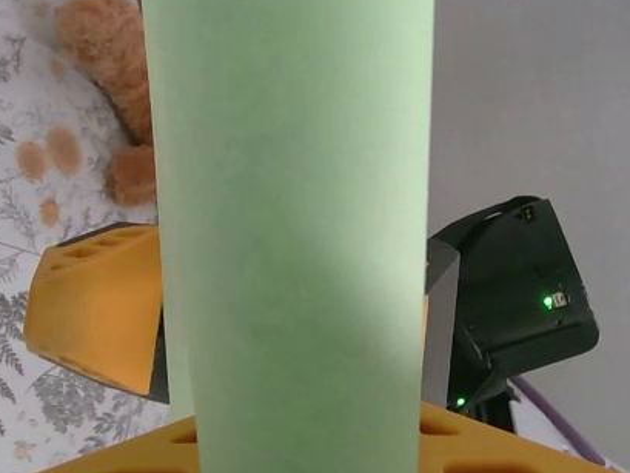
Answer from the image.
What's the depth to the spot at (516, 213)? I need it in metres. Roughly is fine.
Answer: Around 0.26 m.
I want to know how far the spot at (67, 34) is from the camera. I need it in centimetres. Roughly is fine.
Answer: The camera is 43 cm from the spot at (67, 34).
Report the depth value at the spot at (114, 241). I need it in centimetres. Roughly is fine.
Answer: Its depth is about 20 cm.
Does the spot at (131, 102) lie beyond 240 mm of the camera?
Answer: Yes
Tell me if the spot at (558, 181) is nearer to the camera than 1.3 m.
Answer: Yes
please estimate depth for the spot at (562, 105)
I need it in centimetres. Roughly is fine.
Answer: Close to 69 cm.
